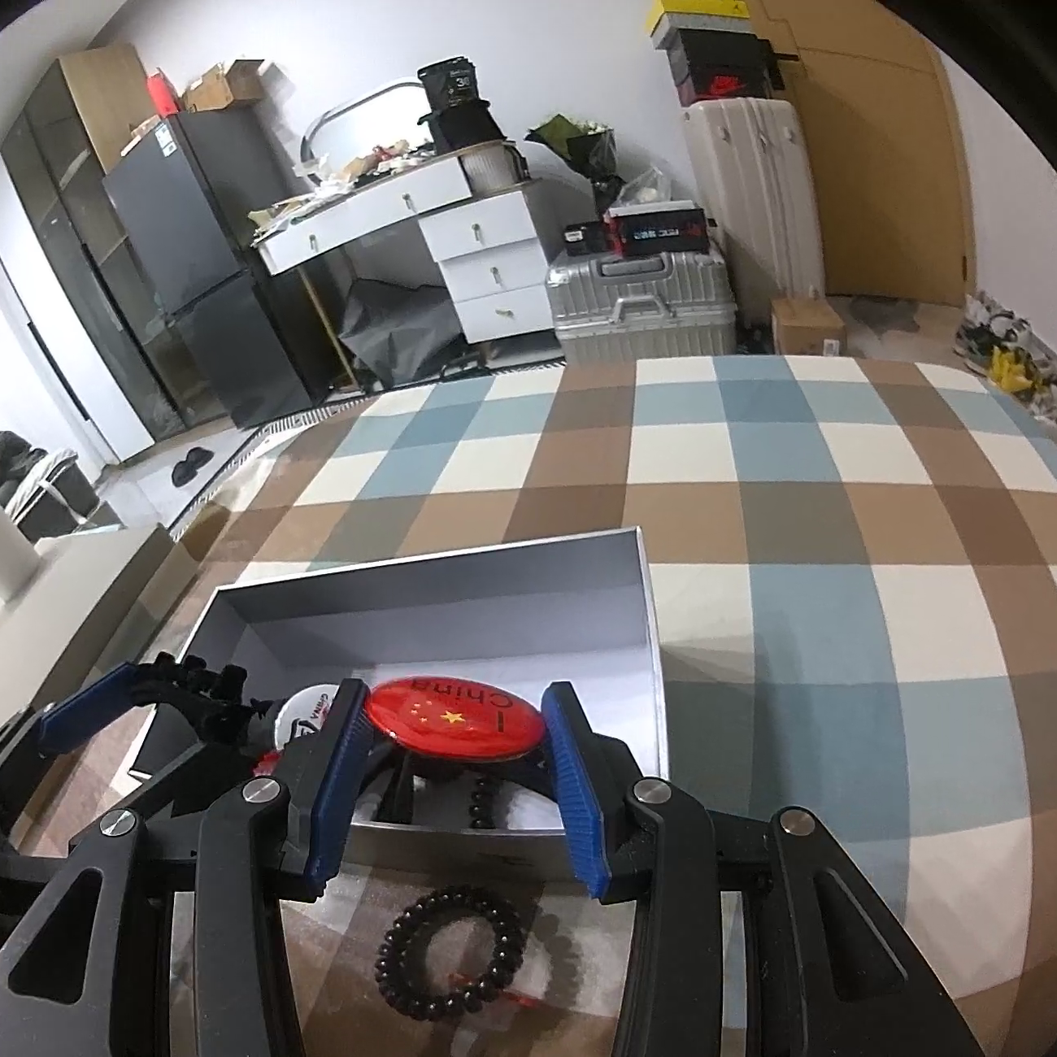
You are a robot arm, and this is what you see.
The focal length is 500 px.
How long would a straight line from the red disc at 445,717 to the box at 807,328 be? Report lengths in centimeters. Tell me briefly.
Around 125.6 cm.
Need the red disc at 445,717's length. Report lengths in centimeters. Tell me briefly.
Roughly 4.0 cm.
How far away does the red disc at 445,717 sit from the point where this was shot? Report lengths in centimeters. Tell me briefly.
Roughly 10.6 cm.
Compute the depth of the box at 807,328 in camera coordinates. Report lengths in centimeters. Tell me briefly.
About 86.1 cm from the camera.
